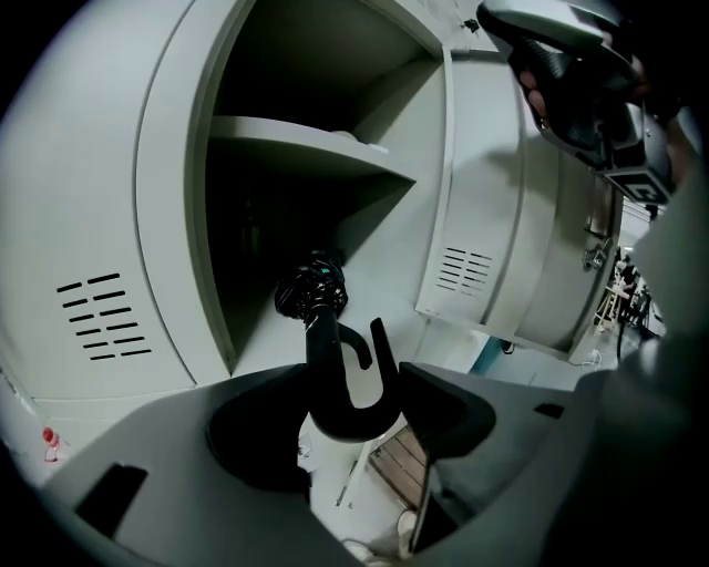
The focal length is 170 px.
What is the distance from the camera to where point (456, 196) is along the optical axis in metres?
0.19

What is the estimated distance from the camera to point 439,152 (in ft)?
0.61

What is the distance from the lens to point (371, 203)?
1.040ft

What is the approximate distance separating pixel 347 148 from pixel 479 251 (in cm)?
21.0

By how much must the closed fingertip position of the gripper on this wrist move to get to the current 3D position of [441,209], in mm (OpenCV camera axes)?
(111, -155, 93)

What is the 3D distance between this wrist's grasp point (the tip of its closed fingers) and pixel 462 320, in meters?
0.20

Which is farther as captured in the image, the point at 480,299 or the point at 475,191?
the point at 480,299

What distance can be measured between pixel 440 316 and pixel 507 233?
15.4 cm

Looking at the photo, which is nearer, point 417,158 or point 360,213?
point 417,158

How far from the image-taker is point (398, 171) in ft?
0.68

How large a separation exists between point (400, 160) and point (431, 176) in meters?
0.05

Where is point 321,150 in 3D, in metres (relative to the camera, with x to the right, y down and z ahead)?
(-0.035, -0.143, 0.149)

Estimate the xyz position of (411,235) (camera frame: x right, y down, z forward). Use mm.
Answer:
(93, -79, 259)

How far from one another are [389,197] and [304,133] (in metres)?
0.19

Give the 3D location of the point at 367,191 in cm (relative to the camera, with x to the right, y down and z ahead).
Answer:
(2.6, -19.4, 32.2)

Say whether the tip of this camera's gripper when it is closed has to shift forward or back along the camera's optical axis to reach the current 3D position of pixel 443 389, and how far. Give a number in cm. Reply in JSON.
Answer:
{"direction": "back", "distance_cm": 5.4}

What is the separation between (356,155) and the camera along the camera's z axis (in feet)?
0.55

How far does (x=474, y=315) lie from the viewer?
213mm

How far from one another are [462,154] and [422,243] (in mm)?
140

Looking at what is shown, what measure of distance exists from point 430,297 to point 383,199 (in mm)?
194

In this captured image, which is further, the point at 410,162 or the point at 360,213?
the point at 360,213

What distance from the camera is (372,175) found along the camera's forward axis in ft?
0.83

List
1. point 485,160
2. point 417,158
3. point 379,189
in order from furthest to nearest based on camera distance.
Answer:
point 379,189
point 417,158
point 485,160

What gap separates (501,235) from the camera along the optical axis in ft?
0.55

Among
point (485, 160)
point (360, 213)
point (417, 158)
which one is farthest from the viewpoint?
point (360, 213)

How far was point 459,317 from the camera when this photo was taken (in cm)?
22.9

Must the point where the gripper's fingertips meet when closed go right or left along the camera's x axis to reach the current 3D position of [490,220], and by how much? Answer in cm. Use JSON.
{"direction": "right", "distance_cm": 16.6}
